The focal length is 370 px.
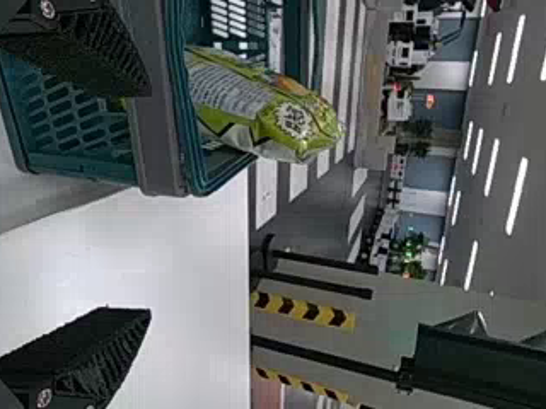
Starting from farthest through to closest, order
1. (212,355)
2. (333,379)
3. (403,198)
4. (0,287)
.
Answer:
(403,198)
(333,379)
(212,355)
(0,287)

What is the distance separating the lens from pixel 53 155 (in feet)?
0.94

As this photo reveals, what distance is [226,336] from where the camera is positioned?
28.13 inches

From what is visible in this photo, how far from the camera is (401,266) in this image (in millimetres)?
10673

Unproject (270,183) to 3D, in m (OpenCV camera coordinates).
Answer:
(-0.016, -0.169, 2.931)

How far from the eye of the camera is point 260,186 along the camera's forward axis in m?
2.74

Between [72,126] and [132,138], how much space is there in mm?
64

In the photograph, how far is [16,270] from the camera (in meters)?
0.31

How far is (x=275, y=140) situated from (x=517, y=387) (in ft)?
5.94

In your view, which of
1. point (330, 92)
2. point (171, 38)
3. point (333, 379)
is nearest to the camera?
point (171, 38)

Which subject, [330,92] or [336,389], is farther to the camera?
[330,92]

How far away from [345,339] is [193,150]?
8.541 ft

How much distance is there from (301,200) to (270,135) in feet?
11.57

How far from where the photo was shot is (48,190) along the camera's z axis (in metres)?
0.32

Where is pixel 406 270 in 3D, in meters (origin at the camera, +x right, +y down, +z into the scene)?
(3.915, 1.918, 10.636)

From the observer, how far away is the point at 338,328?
2.58 meters

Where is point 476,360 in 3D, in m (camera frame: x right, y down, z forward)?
(0.899, 0.689, 1.585)

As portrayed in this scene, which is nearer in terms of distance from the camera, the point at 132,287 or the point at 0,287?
the point at 0,287

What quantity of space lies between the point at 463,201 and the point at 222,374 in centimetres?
1160.8

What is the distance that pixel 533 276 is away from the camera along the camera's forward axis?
454.9 centimetres

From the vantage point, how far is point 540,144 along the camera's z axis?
4.99 metres

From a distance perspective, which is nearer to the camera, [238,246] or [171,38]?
[171,38]

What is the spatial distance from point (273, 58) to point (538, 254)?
4.18m
